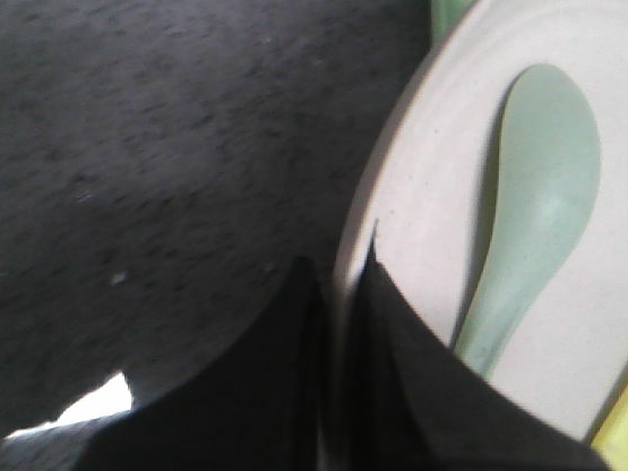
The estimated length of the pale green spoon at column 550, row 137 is 8 cm.
